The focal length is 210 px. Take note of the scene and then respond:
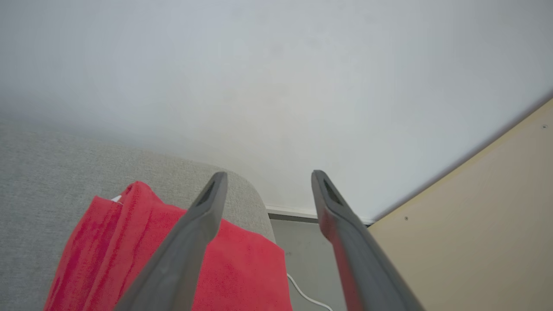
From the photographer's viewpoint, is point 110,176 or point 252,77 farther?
point 252,77

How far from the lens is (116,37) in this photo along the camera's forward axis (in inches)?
11.25

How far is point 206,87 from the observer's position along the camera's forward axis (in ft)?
1.19

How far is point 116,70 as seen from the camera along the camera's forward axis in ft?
1.03

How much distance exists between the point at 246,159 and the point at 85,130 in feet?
0.99

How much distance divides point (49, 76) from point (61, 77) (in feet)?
0.05

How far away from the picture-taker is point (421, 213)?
0.75 m

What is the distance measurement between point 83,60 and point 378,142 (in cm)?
59.9

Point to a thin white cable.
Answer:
[306,297]

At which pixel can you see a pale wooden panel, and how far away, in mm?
[475,224], 595 mm

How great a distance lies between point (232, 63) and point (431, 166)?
67.0 cm

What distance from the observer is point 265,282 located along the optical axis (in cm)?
21.5

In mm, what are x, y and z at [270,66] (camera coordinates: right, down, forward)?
(-12, -179, 359)

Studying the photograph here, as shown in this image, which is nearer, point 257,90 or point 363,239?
point 363,239

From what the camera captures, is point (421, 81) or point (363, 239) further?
point (421, 81)

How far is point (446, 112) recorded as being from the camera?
513 millimetres

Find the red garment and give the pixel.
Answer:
[107, 251]

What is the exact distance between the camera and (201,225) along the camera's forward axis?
0.260ft

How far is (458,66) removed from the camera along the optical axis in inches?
16.86

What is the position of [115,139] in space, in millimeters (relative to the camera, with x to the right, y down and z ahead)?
(-303, -61, 391)
